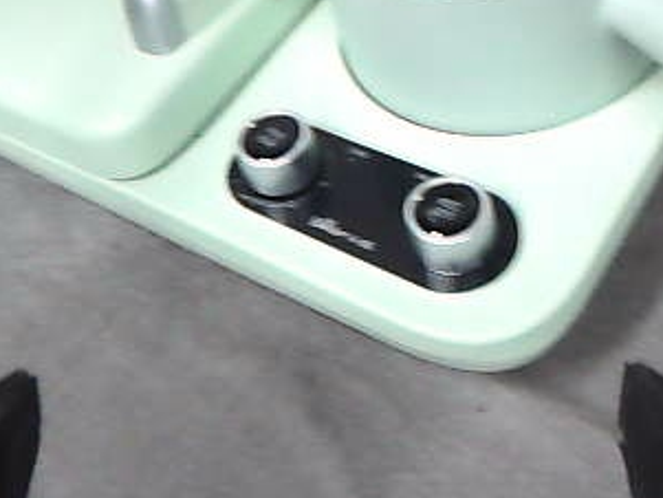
depth gap the surface at (115, 122) vs the surface at (31, 406) (centimetres): 29.5
estimated depth of the surface at (9, 14) (centimetres): 47.4
camera depth of the surface at (540, 280) (centimetres): 36.6
camera range to the surface at (593, 131) (centimetres): 40.1
the surface at (419, 89) camera distance (centimetres): 40.1
